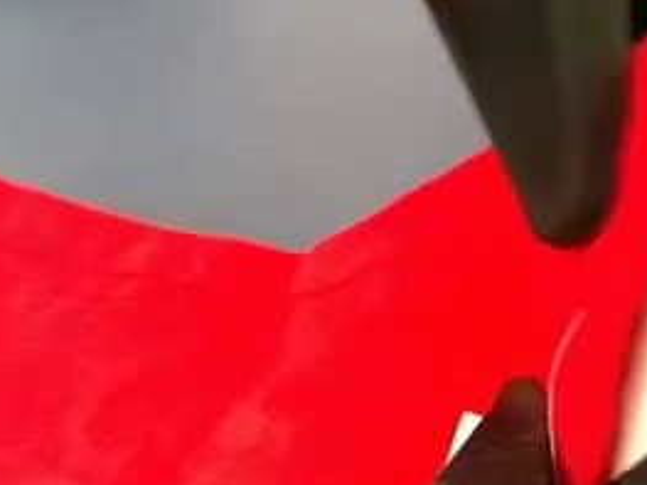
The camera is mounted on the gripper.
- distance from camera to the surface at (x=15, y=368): 18.4 centimeters.
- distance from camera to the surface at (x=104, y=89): 27.6 centimeters.
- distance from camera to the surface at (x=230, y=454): 14.9 centimeters.
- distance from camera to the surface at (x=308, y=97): 24.1 centimeters.
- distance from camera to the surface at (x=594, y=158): 8.6 centimeters.
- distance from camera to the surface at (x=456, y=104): 22.3 centimeters.
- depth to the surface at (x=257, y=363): 16.6 centimeters.
